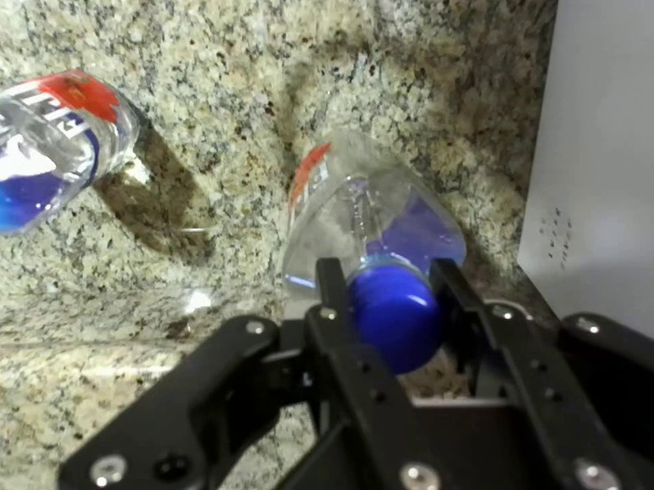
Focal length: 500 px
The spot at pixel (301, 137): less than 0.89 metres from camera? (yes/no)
Yes
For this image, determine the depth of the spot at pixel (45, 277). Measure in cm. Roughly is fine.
41 centimetres
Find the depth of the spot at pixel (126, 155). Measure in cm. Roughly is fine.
35 centimetres
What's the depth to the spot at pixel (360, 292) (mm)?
151 millimetres
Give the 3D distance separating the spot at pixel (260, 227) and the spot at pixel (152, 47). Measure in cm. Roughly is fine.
15 centimetres
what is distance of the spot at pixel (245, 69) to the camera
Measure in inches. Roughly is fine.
13 inches
